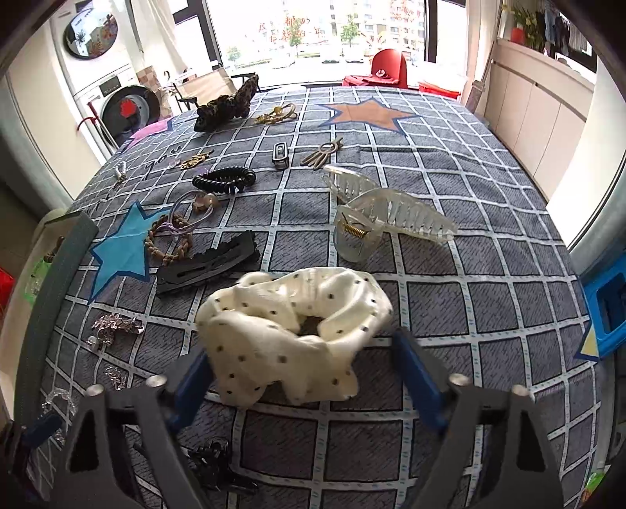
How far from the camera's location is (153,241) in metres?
0.18

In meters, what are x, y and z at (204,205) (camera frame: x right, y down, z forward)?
(-0.088, -0.054, 0.192)

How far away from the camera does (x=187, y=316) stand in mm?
140

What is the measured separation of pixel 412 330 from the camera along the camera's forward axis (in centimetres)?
11.9

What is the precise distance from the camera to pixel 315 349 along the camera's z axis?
0.299 feet

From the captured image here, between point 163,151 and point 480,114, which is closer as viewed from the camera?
point 163,151

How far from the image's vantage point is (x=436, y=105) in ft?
0.98

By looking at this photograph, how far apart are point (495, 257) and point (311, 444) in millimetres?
170

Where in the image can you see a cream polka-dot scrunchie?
[289,333]

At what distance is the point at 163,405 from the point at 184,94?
69.99 inches

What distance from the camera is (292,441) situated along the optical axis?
96 millimetres

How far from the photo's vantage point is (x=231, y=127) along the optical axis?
297 millimetres

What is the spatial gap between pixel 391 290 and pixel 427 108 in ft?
1.14

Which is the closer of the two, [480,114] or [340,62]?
[480,114]

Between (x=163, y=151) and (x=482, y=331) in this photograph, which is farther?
(x=163, y=151)

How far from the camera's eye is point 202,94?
120.1 cm

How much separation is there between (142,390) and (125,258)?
0.17 m

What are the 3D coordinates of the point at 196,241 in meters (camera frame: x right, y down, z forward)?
(-0.086, -0.020, 0.174)
